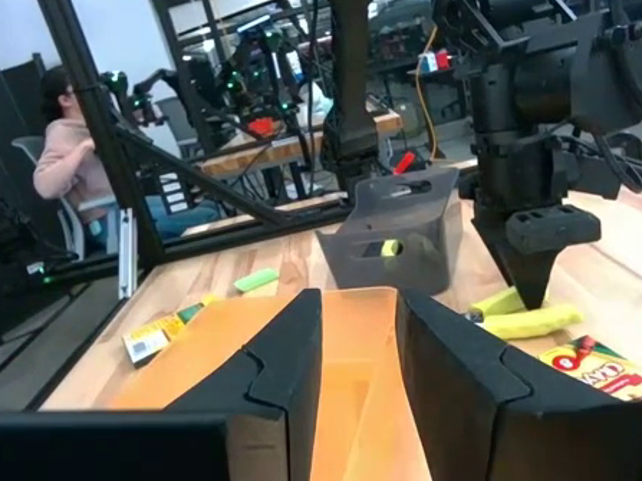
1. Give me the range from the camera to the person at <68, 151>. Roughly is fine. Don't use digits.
One hundred ninety-three centimetres
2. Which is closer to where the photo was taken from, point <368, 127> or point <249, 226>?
Point <368, 127>
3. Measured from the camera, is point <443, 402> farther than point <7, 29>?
No
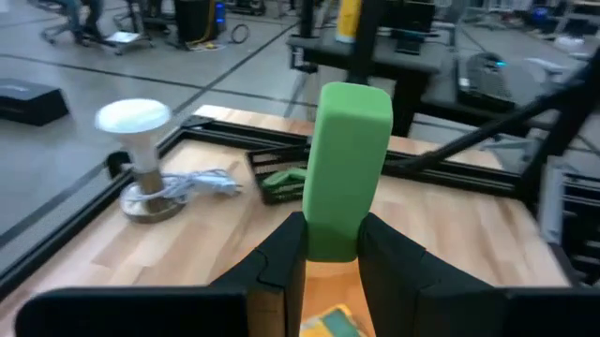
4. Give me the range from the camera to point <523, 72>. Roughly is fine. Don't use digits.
One hundred two centimetres
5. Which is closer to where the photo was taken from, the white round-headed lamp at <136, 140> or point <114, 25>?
The white round-headed lamp at <136, 140>
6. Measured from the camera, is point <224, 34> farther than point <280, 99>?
Yes
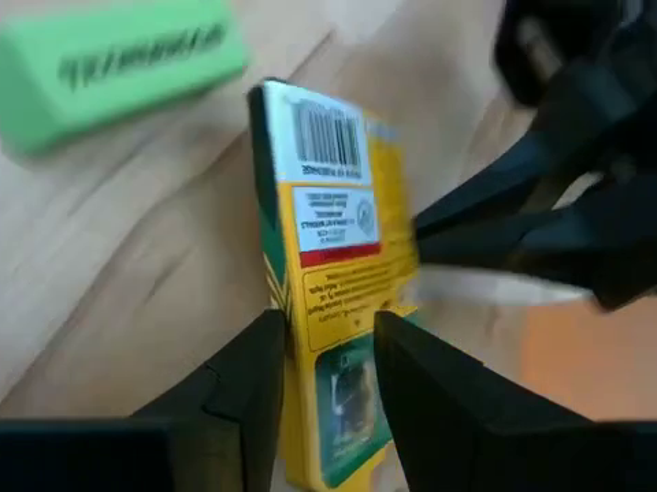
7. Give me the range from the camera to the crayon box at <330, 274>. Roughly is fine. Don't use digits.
Eleven centimetres
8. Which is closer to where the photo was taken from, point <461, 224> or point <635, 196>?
Point <635, 196>
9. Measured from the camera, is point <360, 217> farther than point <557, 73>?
No
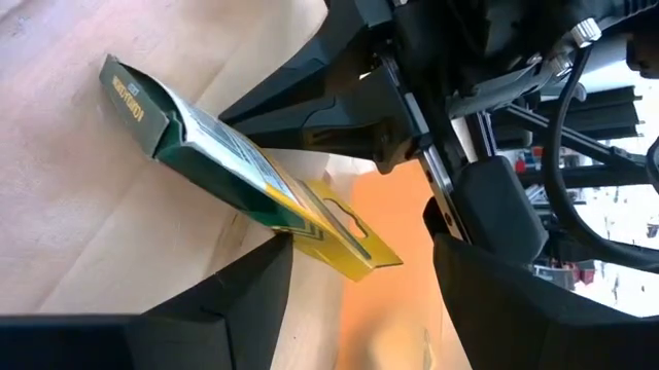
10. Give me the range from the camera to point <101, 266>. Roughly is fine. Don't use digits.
Eleven centimetres
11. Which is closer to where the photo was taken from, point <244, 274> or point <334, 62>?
Point <244, 274>
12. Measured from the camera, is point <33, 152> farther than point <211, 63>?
No
